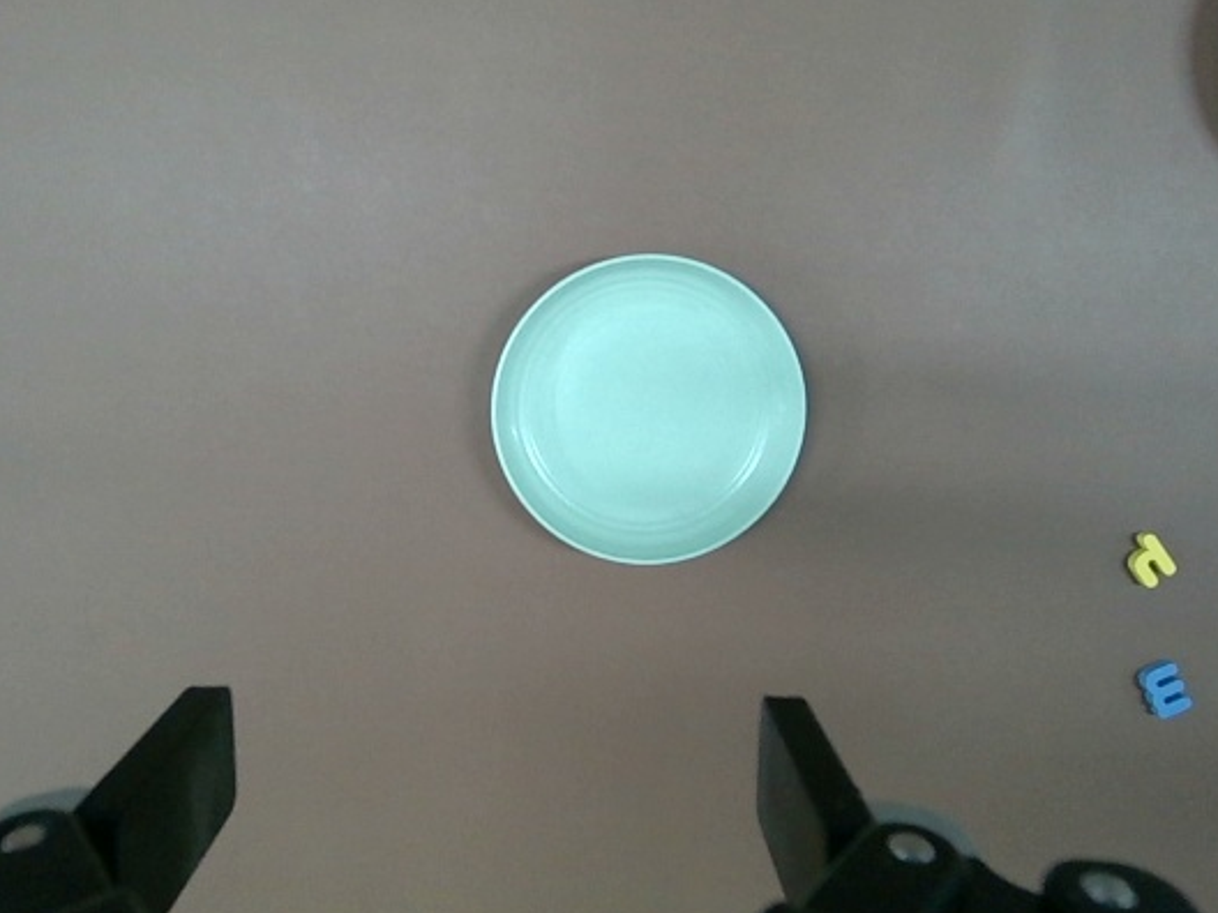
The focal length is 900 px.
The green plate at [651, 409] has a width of 20.0 centimeters.
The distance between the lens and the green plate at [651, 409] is 58.8 centimeters.
